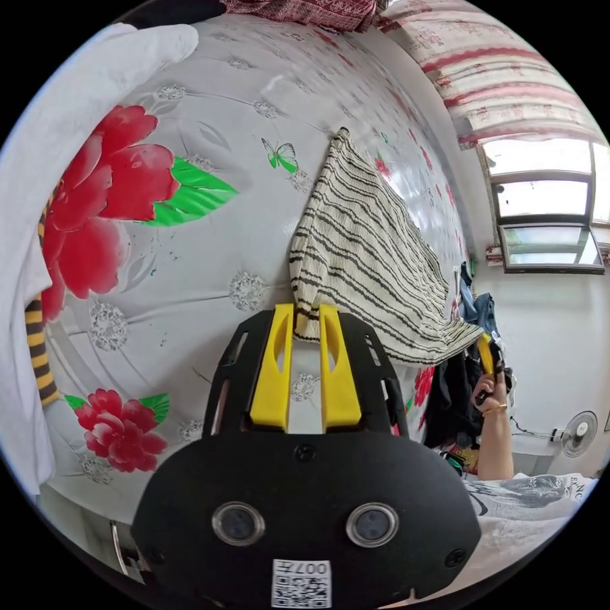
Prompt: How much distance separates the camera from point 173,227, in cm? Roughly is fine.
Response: 13 cm.

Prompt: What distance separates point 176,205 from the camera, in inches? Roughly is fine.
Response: 5 in.

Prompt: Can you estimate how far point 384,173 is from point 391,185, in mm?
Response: 36 mm.

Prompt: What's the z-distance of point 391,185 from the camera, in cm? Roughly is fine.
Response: 40 cm.

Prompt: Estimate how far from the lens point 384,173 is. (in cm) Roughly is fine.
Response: 38 cm.

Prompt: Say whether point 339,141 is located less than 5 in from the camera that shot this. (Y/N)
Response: N.

